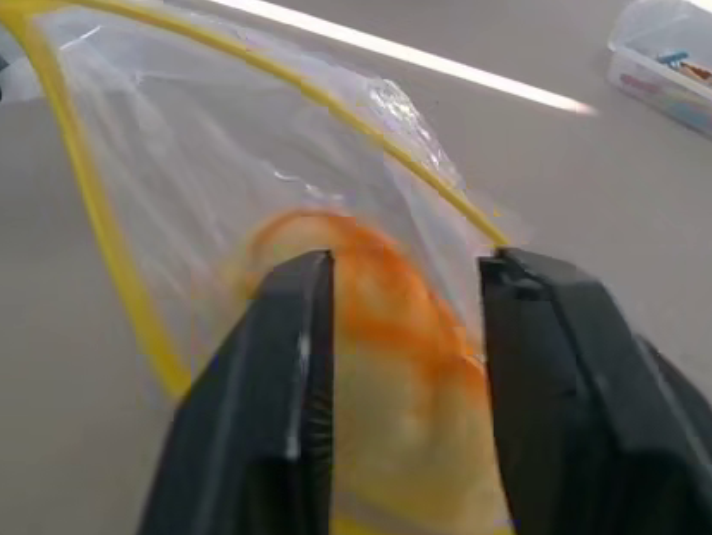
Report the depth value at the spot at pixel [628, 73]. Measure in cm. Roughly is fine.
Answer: 40 centimeters
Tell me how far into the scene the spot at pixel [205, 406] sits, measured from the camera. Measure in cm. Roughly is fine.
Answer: 7 centimeters
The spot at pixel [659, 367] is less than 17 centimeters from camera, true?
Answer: Yes
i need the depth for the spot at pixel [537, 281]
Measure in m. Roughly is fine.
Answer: 0.08 meters
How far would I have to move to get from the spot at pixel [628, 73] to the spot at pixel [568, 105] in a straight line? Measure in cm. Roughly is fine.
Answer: 6 centimeters
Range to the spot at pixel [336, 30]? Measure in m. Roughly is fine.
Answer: 0.39 meters
